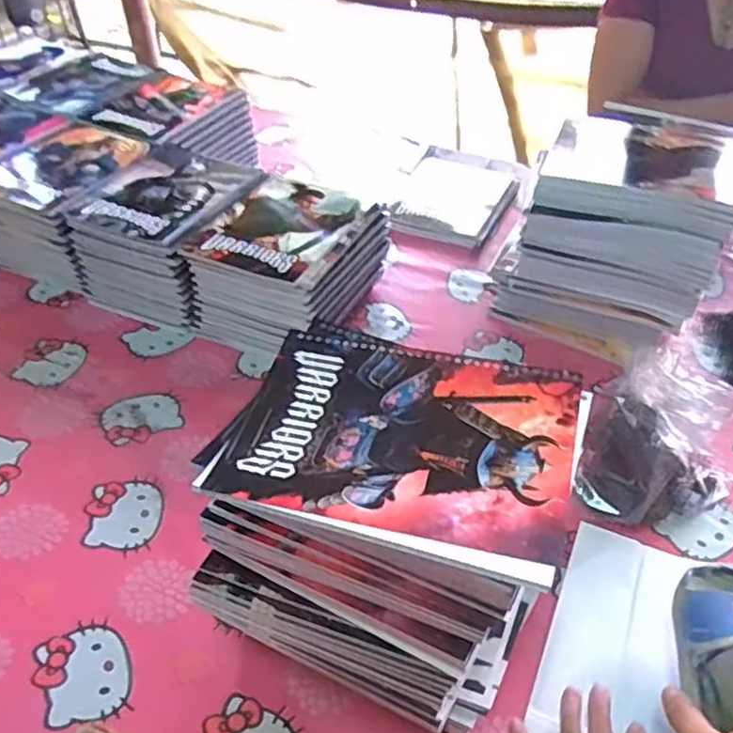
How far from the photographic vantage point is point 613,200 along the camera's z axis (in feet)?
2.351

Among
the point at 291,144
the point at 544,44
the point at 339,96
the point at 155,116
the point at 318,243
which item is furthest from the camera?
the point at 339,96

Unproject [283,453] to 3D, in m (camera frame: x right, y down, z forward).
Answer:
(-0.048, 0.052, 0.404)

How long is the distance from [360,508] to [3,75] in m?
1.096

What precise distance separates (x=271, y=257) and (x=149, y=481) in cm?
27.1

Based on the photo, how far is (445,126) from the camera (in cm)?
183.1

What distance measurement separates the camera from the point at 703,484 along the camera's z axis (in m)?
0.642

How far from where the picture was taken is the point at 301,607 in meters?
0.462

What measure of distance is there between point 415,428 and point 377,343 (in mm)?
78

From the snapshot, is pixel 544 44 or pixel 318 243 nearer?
pixel 318 243

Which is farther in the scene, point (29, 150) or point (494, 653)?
point (29, 150)

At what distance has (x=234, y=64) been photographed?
6.821ft

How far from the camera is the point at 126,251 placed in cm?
84.8

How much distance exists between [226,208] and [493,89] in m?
1.107

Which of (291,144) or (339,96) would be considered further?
(339,96)

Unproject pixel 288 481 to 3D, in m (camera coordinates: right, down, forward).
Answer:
(-0.043, 0.066, 0.387)

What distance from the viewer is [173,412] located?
762 millimetres

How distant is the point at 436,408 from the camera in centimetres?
43.0

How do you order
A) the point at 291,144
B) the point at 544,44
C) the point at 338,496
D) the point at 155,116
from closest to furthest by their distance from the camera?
the point at 338,496 → the point at 155,116 → the point at 291,144 → the point at 544,44

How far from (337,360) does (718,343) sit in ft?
1.900

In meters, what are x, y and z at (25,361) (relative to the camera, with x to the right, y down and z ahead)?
(-0.395, -0.002, 0.837)

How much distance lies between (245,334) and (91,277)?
21.2 cm

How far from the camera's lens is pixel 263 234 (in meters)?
0.819
